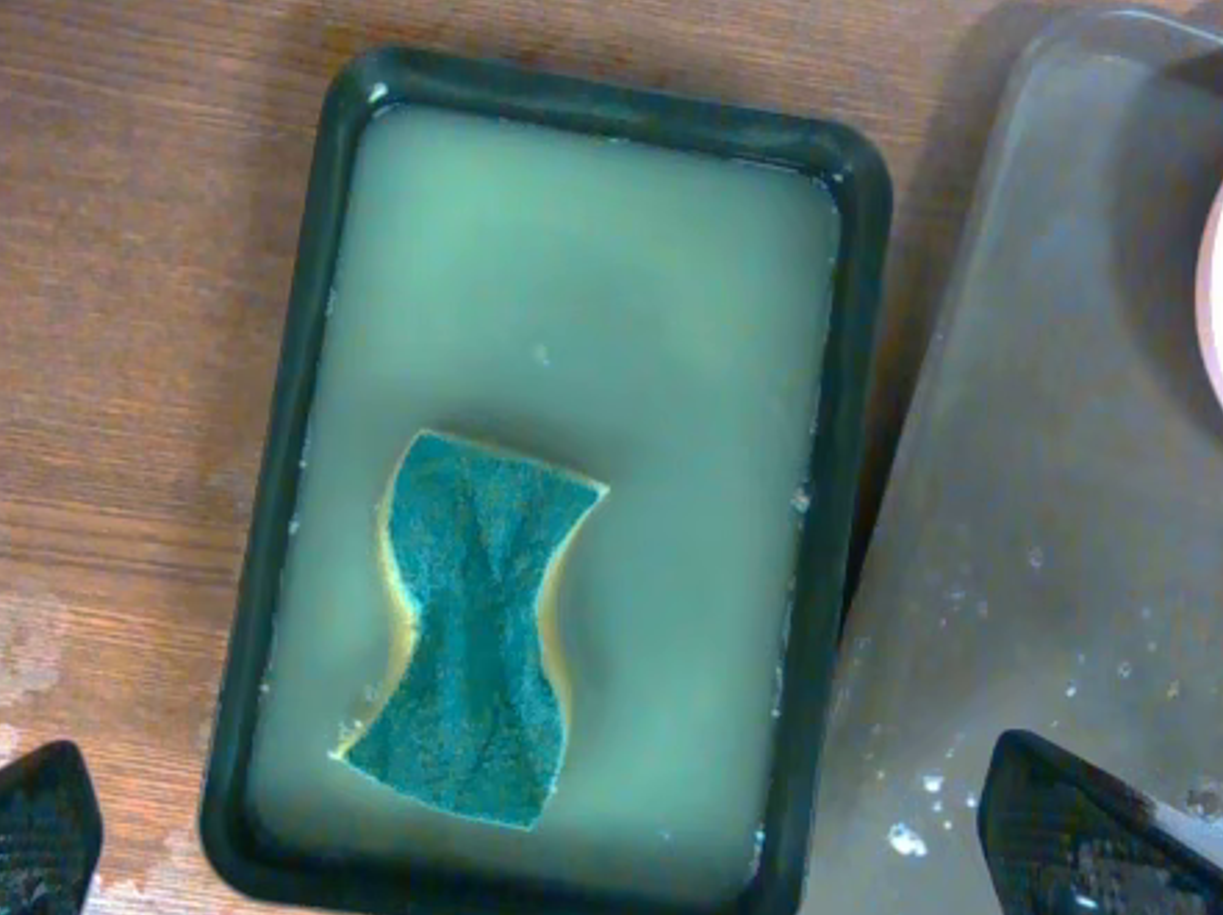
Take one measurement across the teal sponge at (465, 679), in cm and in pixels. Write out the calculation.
True size ≈ 11.3 cm
Opposite edges: (440, 808), (511, 454)
Size in pixels = sqrt((511 - 440)^2 + (808 - 454)^2) = 361 px
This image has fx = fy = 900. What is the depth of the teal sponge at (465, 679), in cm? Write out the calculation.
Distance = focal length * true size / size in pixels = 900 * 11.3 / 361 = 28.2 cm
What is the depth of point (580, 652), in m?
0.307
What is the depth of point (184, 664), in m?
0.310
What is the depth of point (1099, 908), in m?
0.076
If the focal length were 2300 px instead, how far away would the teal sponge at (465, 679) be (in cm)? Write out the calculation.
Distance = focal length * true size / size in pixels = 2300 * 11.3 / 361 = 72.0 cm
